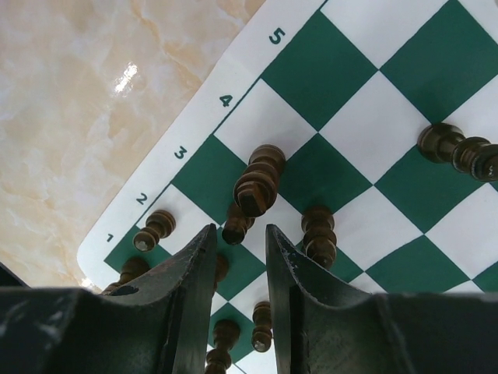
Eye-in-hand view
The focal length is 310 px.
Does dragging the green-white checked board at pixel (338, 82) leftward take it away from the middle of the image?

no

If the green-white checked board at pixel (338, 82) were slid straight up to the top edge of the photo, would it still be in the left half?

no

